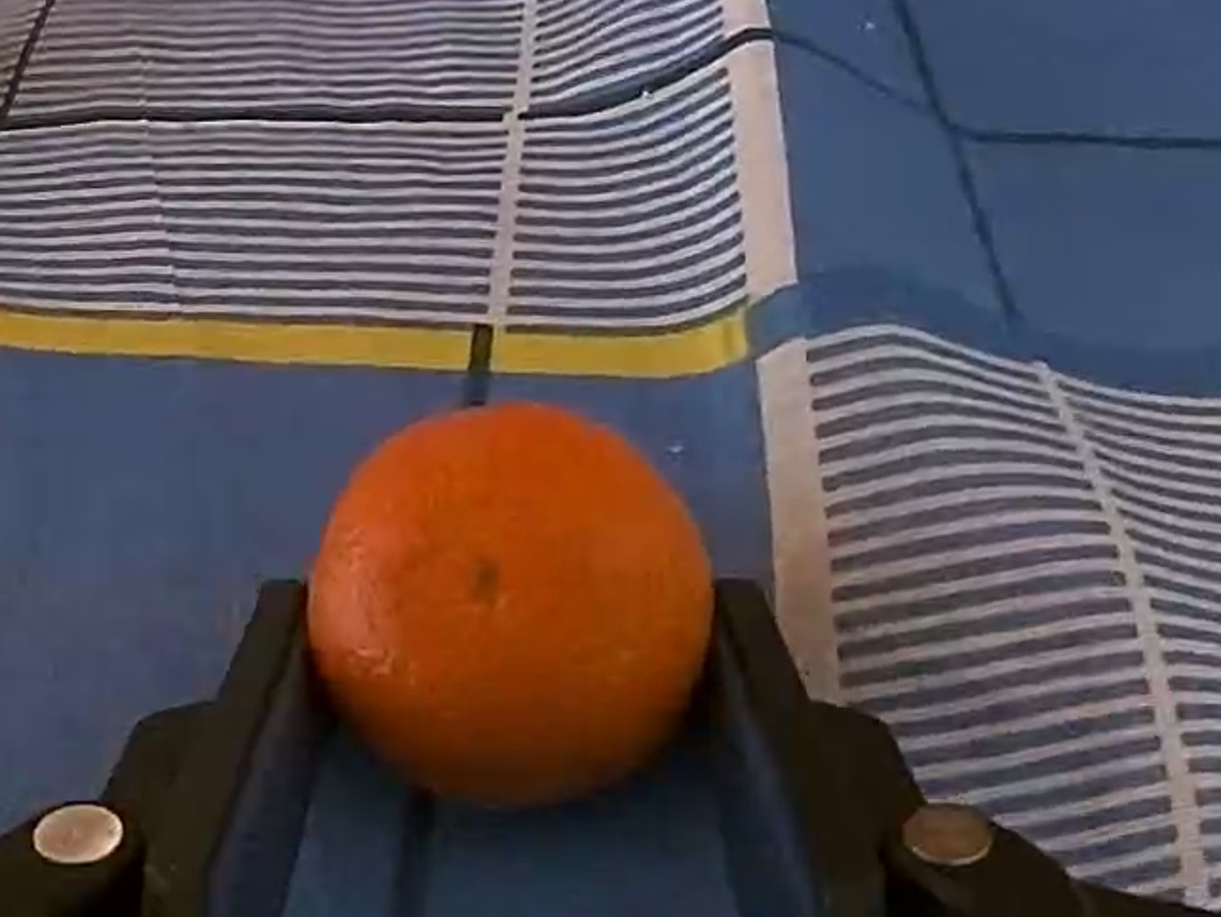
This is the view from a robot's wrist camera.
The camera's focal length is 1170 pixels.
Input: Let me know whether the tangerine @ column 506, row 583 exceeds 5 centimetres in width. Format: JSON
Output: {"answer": false}
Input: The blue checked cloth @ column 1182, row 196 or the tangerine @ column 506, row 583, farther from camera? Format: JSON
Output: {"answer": "blue checked cloth"}
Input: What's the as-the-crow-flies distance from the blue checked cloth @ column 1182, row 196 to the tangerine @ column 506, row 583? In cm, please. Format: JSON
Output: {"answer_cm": 13.1}
